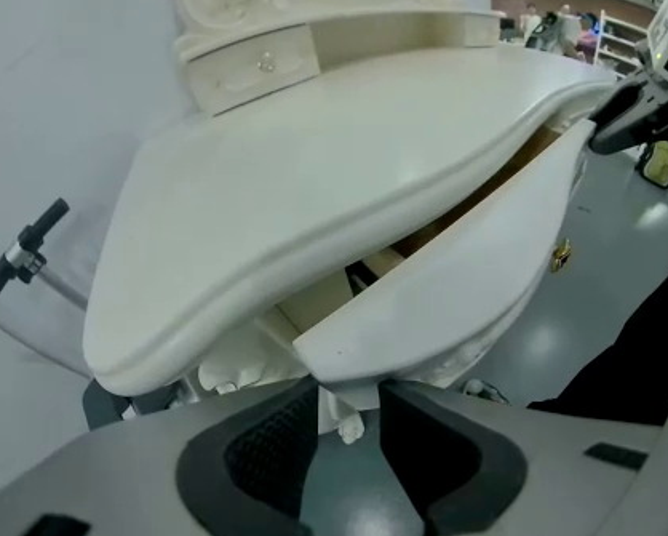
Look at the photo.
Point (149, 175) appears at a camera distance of 196 millimetres.
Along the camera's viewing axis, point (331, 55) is 355 millimetres out.
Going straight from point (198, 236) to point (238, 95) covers 263 millimetres.
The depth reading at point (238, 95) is 261 millimetres.
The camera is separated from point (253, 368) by 156 millimetres.
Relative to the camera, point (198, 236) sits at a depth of 109 millimetres.
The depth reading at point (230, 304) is 89 millimetres.
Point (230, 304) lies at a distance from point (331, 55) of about 485 millimetres.
